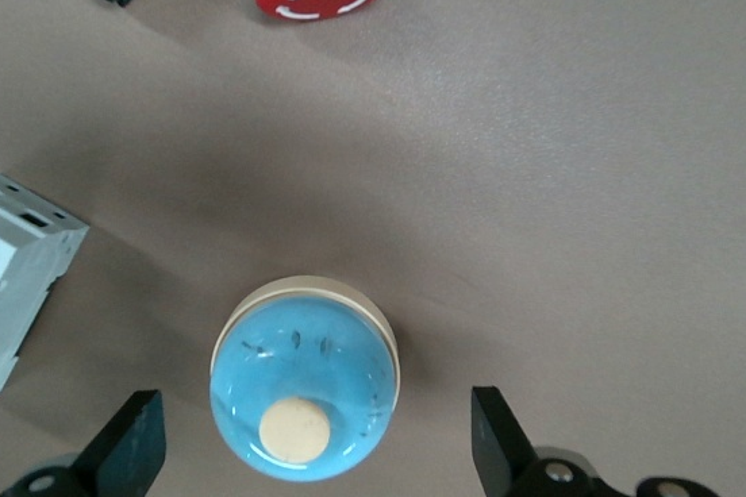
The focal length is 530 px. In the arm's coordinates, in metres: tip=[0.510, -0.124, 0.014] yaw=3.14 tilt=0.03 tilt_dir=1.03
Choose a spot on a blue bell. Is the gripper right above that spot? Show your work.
Blue bell: pixel (303, 377)
Going straight down, the gripper lands at: (317, 397)
Offset right in the picture ≈ -0.003 m
Offset up in the picture ≈ 0.014 m
Picture right, in the arm's axes = (cos(yaw), sin(yaw)) = (cos(3.14), sin(3.14)) = (-1.000, 0.002)
Picture up, in the arm's axes = (-sin(yaw), cos(yaw)) = (-0.002, -1.000)
Move = offset right * picture right + offset up * picture up = -0.003 * (-1.000, 0.002) + 0.014 * (-0.002, -1.000) = (0.003, -0.014) m
Goal = tip + move = (0.510, -0.124) + (0.003, -0.014) = (0.513, -0.138) m
Distance to move = sqrt(0.003^2 + (-0.014)^2) = 0.014 m
Lined up (within 0.02 m)? 0.014 < 0.02, so yes
